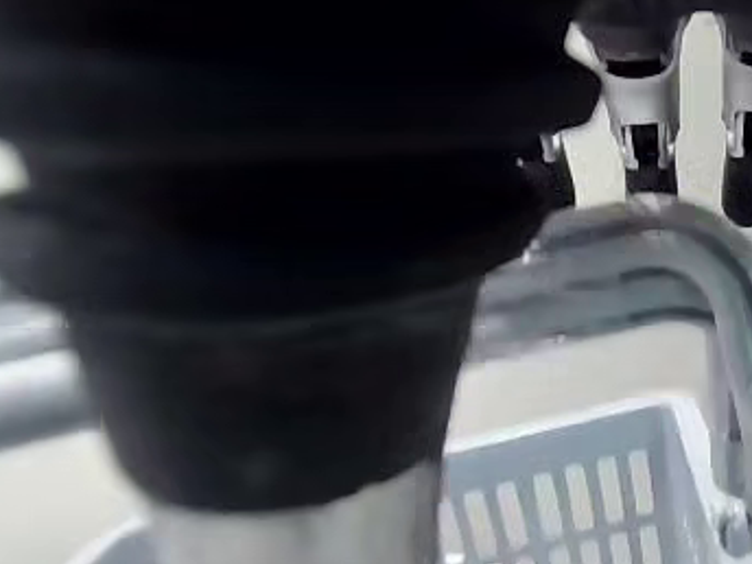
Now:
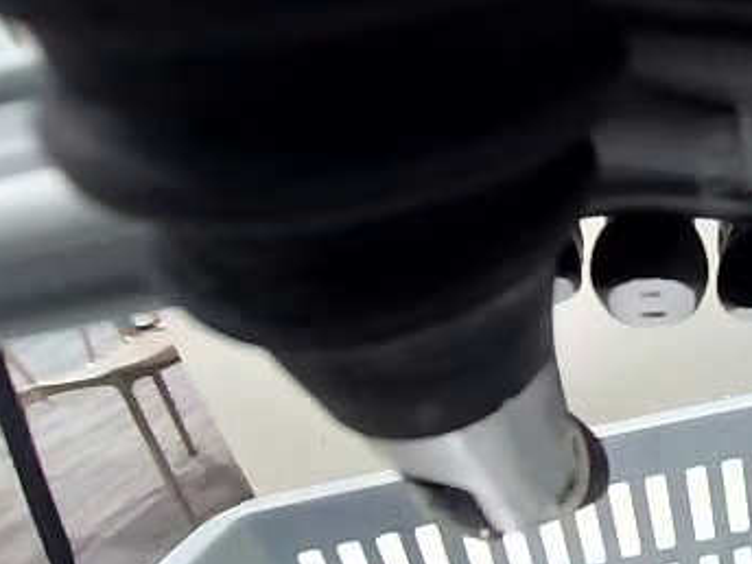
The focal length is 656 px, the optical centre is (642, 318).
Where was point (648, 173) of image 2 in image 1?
moved
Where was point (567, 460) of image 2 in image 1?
moved
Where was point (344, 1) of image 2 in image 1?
on the gripper
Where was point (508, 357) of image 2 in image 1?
on the gripper
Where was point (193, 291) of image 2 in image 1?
on the gripper
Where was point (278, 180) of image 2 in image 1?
on the gripper
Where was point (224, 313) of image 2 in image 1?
on the gripper
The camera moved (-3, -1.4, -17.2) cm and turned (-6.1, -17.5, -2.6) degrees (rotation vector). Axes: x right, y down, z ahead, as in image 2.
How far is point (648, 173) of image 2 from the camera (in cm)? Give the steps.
Same point in image 1: it moved, so can't triangulate
Depth ≈ 6.8 cm
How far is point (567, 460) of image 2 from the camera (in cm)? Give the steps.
Same point in image 1: it moved, so can't triangulate
Depth ≈ 8.7 cm
